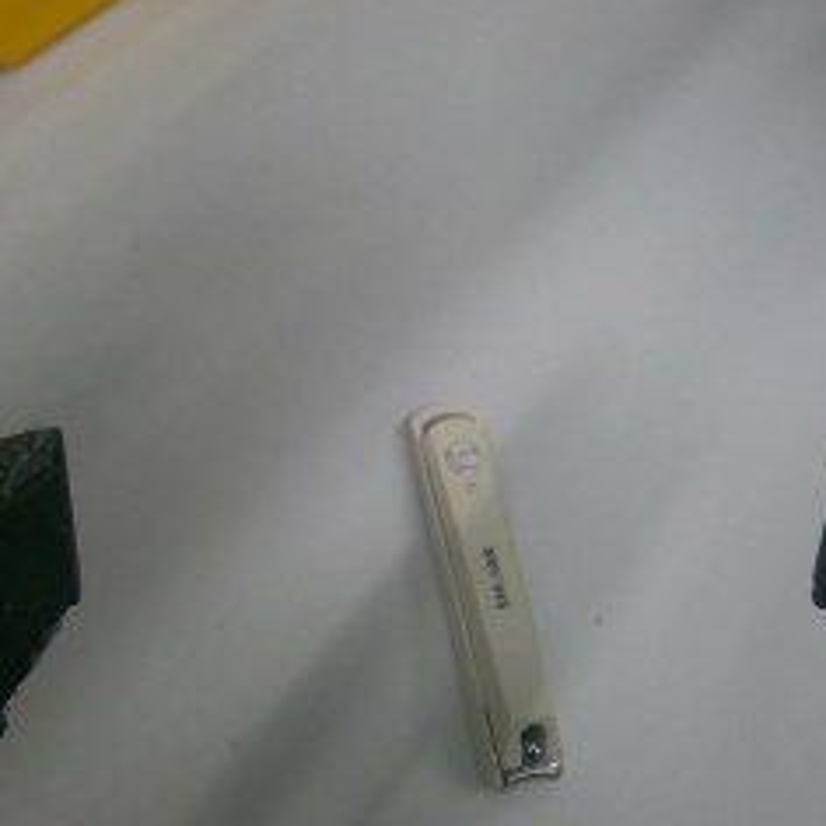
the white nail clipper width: 1.6cm.
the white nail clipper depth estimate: 13.3cm.
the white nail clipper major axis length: 7.2cm.
